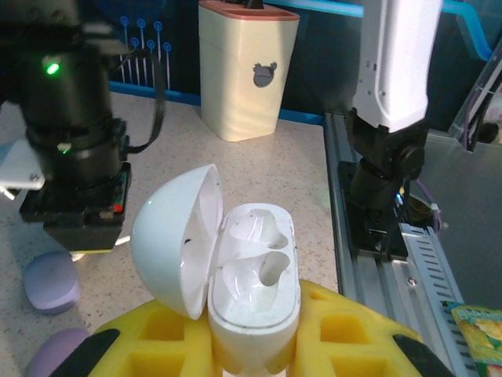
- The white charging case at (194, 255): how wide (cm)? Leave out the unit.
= 4.1
